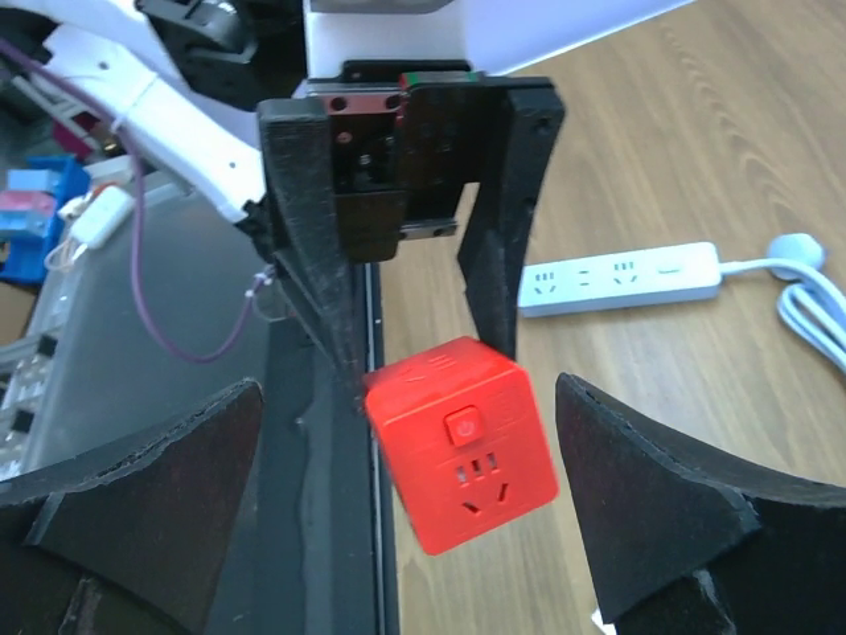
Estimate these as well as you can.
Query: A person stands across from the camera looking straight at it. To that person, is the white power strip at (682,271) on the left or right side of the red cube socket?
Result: Left.
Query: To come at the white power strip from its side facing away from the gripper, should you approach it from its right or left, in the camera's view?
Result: Right.
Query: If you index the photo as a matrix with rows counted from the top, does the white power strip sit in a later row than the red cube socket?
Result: No.
